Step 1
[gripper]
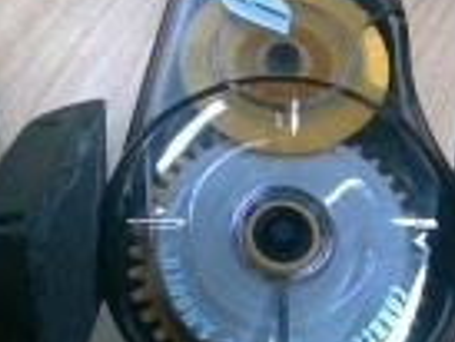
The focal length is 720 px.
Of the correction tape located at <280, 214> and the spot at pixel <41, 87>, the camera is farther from the spot at pixel <41, 87>.
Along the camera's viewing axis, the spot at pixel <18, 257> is 7.2 centimetres out.
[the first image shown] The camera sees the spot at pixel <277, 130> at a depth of 9.5 centimetres.
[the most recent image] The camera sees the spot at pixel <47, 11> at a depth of 22.2 centimetres.
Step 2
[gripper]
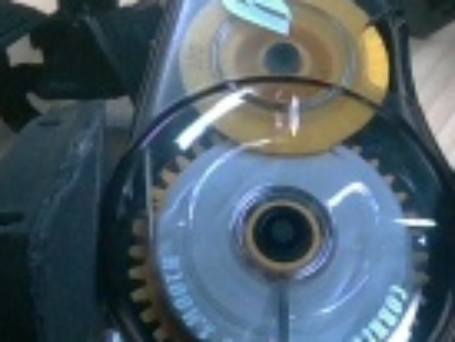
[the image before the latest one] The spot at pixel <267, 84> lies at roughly 9.7 centimetres from the camera.
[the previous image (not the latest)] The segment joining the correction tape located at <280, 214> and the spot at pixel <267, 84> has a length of 1.8 centimetres.
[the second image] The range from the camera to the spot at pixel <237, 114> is 9.5 centimetres.
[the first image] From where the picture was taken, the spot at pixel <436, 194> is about 9.6 centimetres away.
